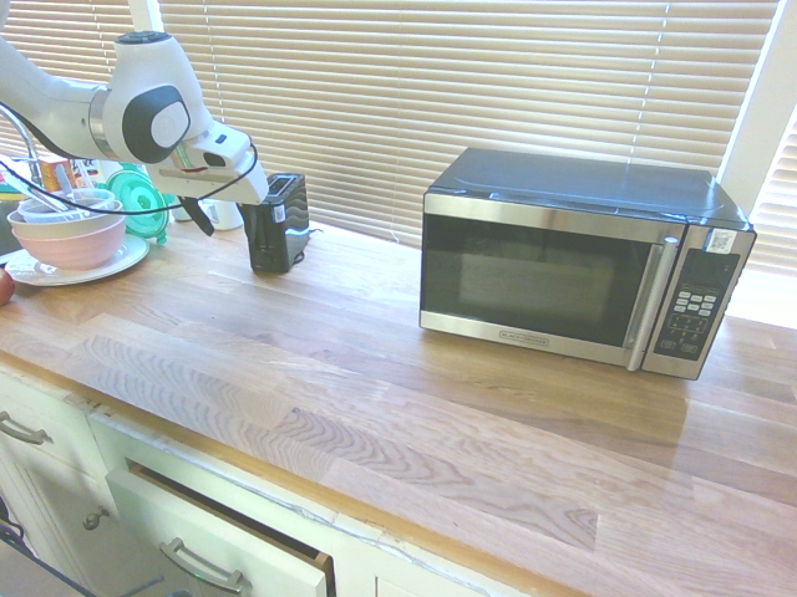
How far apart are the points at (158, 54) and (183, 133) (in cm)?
9.6
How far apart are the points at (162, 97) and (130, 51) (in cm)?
6.6
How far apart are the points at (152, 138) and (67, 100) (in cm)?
11.0
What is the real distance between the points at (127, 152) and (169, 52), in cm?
14.2
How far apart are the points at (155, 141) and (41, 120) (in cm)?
13.6
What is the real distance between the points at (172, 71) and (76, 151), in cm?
15.9
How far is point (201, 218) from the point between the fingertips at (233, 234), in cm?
6.0
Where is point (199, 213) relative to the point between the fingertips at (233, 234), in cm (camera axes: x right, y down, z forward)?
-4.6, -3.2, -3.5
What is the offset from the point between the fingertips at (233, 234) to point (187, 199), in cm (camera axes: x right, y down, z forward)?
-5.9, -5.2, -5.5
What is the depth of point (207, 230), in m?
0.882
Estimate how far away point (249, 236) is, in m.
0.862
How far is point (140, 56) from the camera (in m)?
0.607
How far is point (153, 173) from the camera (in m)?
0.797
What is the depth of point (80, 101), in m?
0.596
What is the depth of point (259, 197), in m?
0.771
